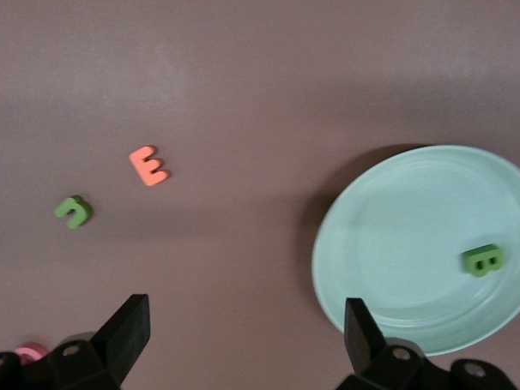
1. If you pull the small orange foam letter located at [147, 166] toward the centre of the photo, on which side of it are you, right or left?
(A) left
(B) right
(B)
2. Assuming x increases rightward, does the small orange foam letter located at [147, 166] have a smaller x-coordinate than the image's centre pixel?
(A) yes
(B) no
(A)
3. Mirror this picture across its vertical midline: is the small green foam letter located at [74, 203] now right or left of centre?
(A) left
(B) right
(B)
